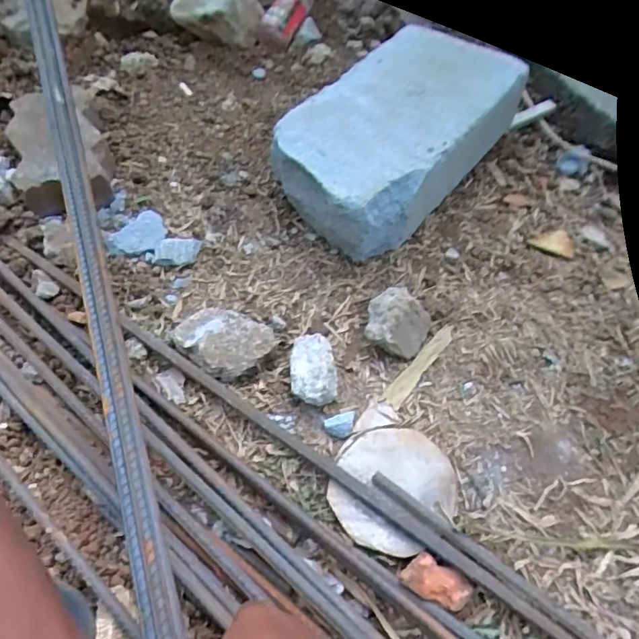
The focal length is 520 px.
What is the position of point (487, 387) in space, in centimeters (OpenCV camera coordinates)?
(17.2, 7.0, 53.6)

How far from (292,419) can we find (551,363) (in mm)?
282

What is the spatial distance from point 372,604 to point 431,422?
0.556 feet

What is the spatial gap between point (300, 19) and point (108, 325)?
0.713 metres

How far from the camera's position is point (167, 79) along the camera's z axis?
2.850 ft

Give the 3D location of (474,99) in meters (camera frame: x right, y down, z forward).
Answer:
(0.192, -0.273, 0.649)

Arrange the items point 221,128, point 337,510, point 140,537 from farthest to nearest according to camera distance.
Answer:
point 221,128 > point 337,510 > point 140,537

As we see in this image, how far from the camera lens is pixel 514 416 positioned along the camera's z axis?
51.2 cm

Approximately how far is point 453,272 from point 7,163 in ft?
1.985

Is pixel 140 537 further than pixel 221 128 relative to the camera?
No

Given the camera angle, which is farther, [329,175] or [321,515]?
[329,175]

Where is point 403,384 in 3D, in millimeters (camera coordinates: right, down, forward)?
(86, 66, 535)

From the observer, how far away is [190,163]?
760 mm

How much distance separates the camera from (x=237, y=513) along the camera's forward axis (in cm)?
44.1

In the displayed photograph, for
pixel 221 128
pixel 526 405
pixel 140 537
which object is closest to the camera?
pixel 140 537

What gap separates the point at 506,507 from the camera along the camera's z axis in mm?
470

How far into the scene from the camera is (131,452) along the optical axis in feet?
1.263

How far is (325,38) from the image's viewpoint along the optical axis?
93.6 cm

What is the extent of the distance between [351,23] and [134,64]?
1.307 feet

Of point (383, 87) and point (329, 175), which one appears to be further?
point (383, 87)

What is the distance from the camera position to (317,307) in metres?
0.598

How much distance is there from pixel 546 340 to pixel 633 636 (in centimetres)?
28.0

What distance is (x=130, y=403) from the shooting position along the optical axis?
405mm
